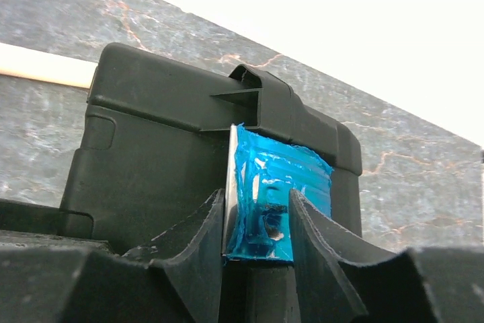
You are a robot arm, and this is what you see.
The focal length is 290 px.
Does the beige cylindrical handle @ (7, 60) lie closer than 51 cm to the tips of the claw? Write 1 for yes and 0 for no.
1
